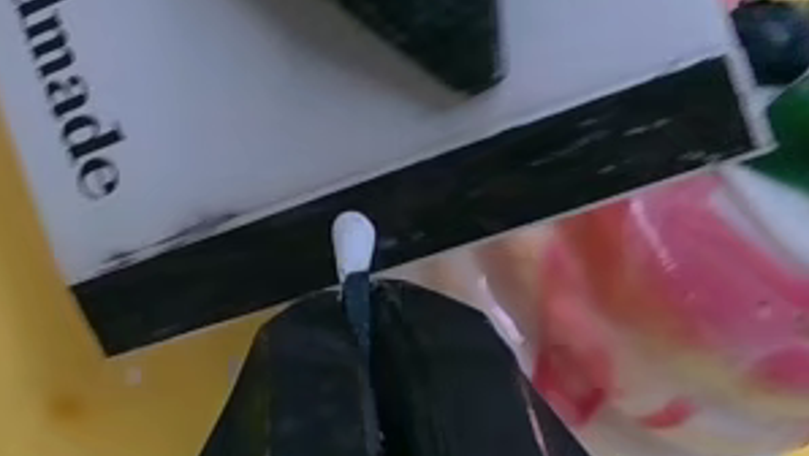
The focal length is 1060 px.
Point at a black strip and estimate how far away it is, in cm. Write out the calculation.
Position in the image: (642, 134)
Endpoints: (90, 319), (739, 103)
Apparent span = sqrt((739 - 90)**2 + (319 - 103)**2) = 684 px
Actual span ~ 8.3 cm
Distance = focal length * actual span / apparent span = 1060 * 8.3 / 684 = 12.9 cm
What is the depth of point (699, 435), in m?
0.163
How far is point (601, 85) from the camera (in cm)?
11.6
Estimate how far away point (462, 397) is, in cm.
7.5
